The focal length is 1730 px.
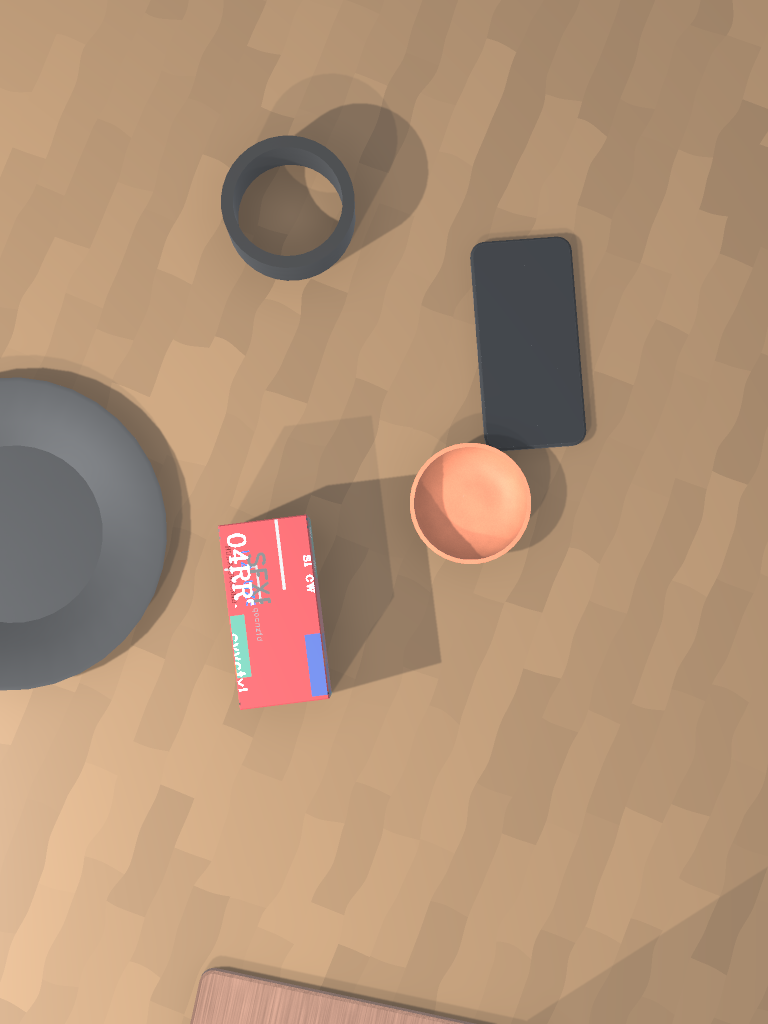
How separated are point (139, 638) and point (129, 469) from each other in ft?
0.39

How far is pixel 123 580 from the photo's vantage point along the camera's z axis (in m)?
1.22

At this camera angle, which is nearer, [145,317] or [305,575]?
[305,575]

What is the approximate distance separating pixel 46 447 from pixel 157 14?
12.76 inches

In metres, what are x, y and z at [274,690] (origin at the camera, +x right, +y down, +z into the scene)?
(-0.073, 0.119, 1.153)

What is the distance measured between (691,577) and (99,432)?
433 mm

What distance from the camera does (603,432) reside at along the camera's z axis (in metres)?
1.24

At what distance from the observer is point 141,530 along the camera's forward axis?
3.990 ft

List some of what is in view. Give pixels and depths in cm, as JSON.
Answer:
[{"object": "box", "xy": [275, 612], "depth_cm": 115.6}, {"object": "bowl", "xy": [470, 503], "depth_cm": 122.8}]

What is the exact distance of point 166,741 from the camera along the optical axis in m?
1.22

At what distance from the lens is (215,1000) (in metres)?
1.20

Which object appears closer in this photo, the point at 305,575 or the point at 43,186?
the point at 305,575

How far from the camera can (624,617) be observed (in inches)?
48.37

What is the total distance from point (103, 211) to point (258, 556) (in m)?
0.28

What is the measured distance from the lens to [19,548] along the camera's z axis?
1.22m

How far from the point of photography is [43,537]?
4.018 ft

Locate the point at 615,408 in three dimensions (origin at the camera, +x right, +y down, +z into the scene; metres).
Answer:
(0.166, -0.074, 1.236)
